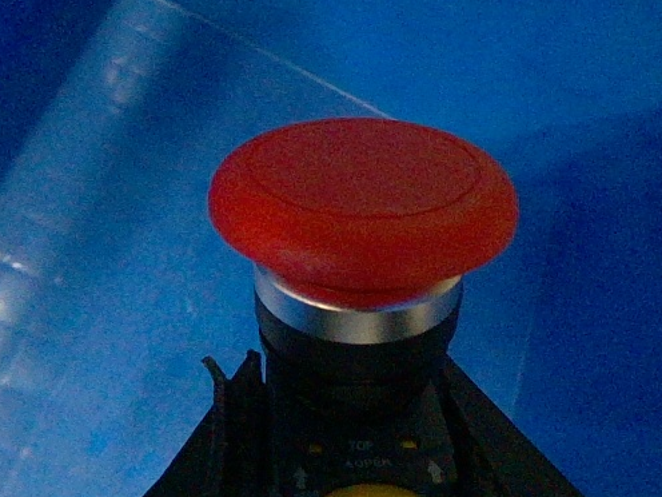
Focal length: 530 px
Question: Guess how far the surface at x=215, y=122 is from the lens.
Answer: It's about 10.7 inches away.

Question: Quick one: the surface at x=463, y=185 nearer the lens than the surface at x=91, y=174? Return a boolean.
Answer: true

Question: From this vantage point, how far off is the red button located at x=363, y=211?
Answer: Around 2.5 inches.

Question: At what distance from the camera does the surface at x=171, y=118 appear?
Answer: It's roughly 10.5 inches from the lens.

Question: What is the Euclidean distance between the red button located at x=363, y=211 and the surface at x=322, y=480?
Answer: I get 1.4 inches.

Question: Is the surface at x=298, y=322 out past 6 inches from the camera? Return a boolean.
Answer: false

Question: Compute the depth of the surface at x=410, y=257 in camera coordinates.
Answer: The depth is 2.4 inches.

